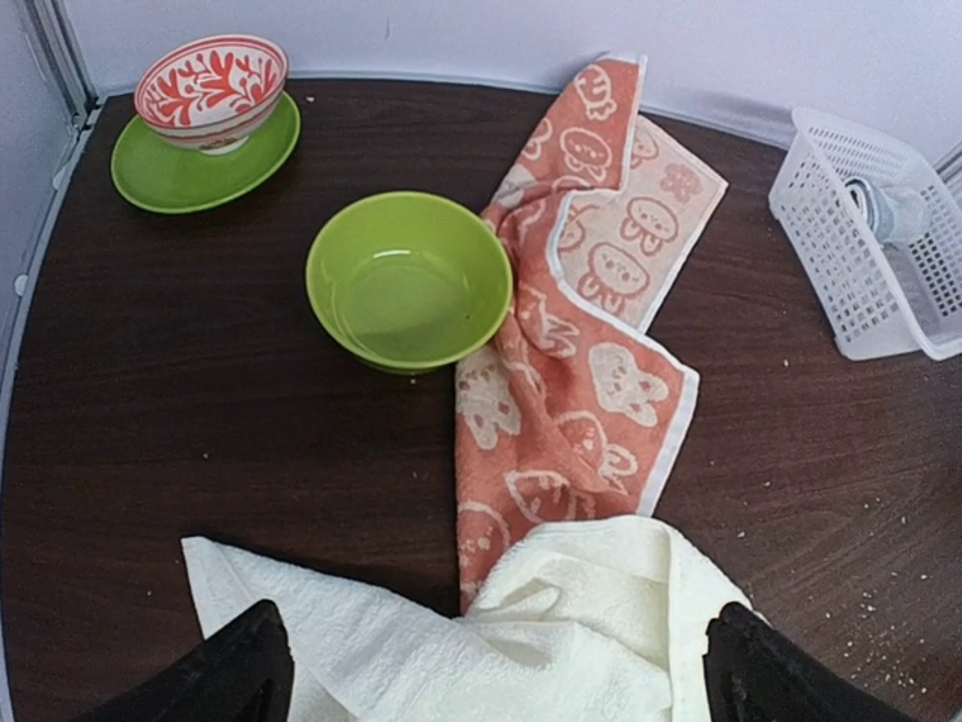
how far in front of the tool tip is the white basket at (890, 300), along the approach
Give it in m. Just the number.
0.253
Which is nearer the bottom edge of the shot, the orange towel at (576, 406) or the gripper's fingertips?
the gripper's fingertips
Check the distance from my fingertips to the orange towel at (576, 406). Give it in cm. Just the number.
21.7
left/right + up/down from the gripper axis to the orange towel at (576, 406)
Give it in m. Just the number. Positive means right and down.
0.047, 0.055
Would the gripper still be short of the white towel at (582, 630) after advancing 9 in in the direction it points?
no
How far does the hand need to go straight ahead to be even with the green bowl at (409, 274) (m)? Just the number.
0.242
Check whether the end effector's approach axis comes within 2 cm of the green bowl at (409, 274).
no
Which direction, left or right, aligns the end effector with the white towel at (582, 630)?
right
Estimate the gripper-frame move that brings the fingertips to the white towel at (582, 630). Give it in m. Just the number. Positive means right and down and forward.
0.046, 0.141, 0.106
